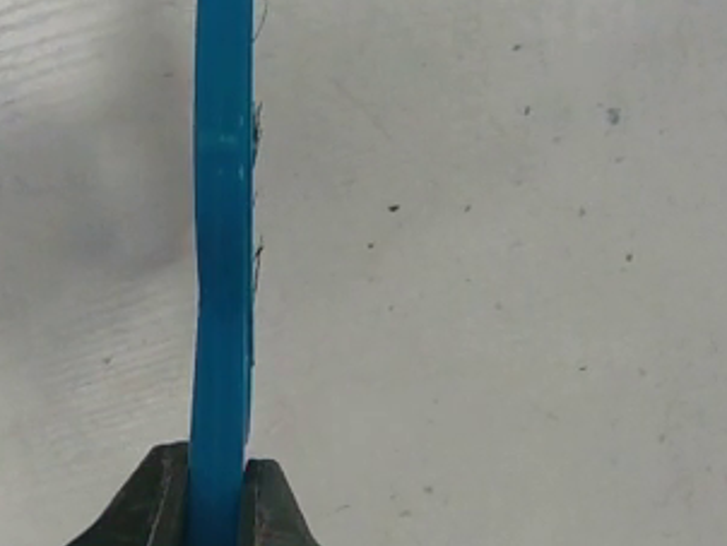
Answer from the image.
Operator: Say whether pixel (451, 340) is located less than 70 centimetres from the camera that shot this.
Robot: yes
Operator: Tell me which of pixel (533, 232) and pixel (78, 222) sits nearer to the lens.
Robot: pixel (78, 222)
Operator: 60 centimetres: is pixel (513, 193) farther than that from the camera?
Robot: no
Operator: What's the camera's distance to pixel (160, 292)? Round it.
Robot: 27 centimetres
